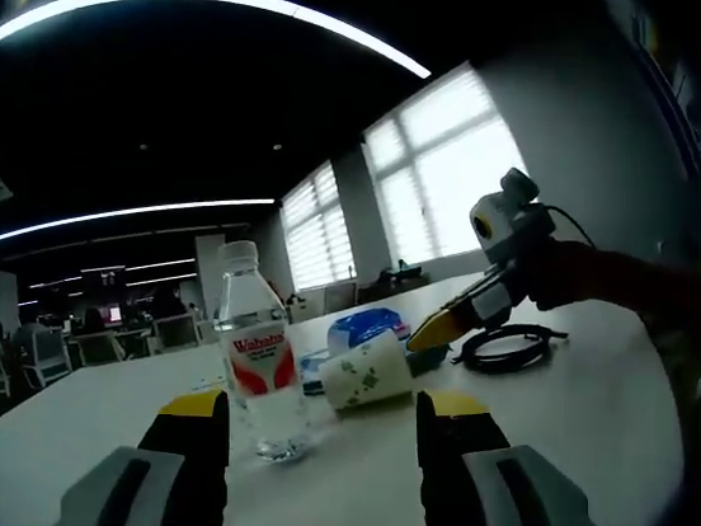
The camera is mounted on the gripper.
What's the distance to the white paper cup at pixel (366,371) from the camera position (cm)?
25.3 centimetres
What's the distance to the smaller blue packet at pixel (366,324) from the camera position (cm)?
51.1 centimetres
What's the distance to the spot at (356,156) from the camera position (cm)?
373.0 centimetres
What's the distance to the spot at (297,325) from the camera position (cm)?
94.7 centimetres
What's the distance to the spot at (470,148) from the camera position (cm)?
246.7 centimetres
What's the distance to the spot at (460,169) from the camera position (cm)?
262.0 centimetres
